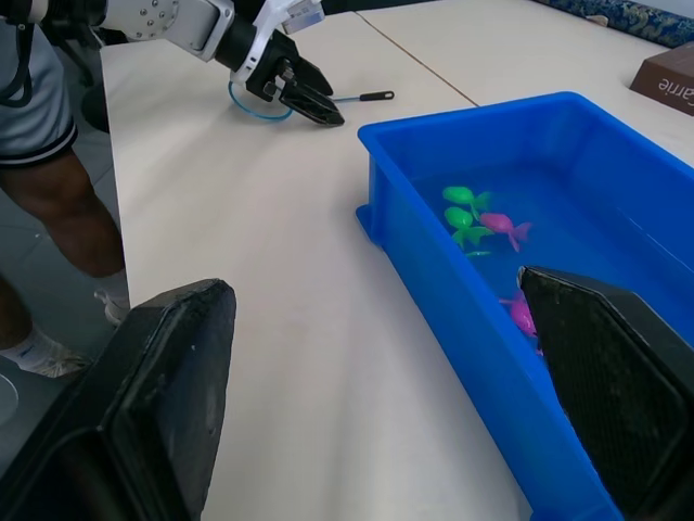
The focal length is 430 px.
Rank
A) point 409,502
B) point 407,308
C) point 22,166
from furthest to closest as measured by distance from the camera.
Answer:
point 22,166 > point 407,308 > point 409,502

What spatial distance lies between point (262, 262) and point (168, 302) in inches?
10.17

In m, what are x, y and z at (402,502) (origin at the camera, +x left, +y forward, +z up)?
(-0.029, 0.217, -0.126)

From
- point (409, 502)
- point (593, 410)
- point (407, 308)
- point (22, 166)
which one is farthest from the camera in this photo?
point (22, 166)

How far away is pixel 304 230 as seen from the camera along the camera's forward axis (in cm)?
35.1

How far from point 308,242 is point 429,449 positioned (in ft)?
0.584

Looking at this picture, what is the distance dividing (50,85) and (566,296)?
793 millimetres

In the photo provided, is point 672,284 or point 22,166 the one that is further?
point 22,166

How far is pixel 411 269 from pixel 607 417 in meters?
0.225

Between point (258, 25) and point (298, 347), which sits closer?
point (298, 347)

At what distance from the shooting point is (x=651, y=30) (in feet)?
2.097

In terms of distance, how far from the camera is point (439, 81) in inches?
20.44

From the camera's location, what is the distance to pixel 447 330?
26.2 cm

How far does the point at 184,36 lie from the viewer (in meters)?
0.398

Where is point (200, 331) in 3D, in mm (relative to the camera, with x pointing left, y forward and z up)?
(25, 71, -12)

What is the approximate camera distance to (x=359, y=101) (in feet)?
1.606

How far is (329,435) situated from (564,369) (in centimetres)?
18.6

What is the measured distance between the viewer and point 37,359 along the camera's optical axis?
0.884 metres

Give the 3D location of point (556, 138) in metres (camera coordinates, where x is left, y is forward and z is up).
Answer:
(-0.176, 0.355, 0.099)

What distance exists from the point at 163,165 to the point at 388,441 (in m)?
0.329

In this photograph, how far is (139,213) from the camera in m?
0.369

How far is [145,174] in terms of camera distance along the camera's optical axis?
1.324ft

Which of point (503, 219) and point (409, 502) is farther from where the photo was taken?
point (503, 219)
